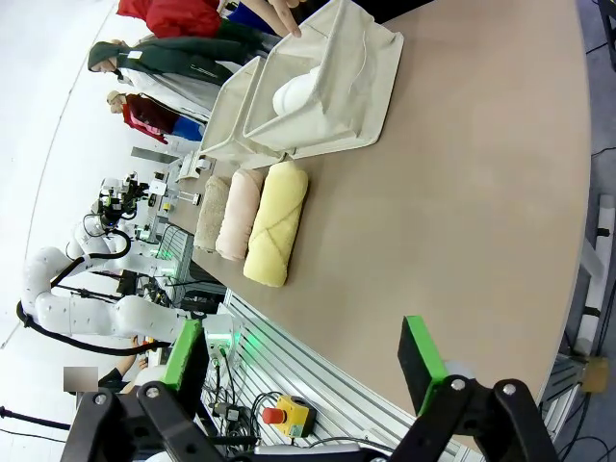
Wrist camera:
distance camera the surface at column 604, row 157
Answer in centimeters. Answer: Somewhere near 88.2 cm.
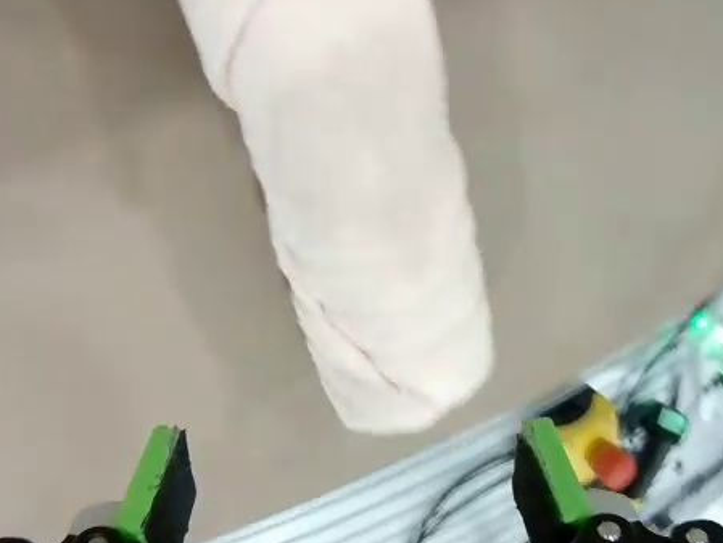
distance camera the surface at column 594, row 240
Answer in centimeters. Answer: Somewhere near 30.7 cm.
